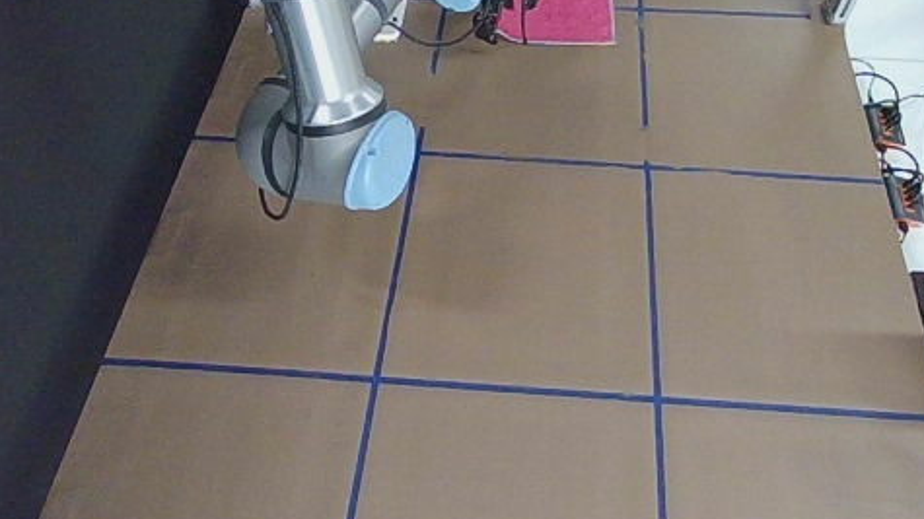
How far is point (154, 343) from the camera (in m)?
1.058
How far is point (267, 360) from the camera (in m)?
1.041
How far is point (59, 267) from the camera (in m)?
1.065
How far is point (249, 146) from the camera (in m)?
0.850
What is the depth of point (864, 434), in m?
0.981
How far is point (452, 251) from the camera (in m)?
1.148
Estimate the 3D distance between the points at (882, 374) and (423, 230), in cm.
71.6
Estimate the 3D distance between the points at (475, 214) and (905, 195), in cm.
77.1
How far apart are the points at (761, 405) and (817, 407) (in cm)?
7.9
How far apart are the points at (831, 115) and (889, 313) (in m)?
0.388
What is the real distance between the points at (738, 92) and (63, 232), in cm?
115.2
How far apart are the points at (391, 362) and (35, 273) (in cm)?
51.7
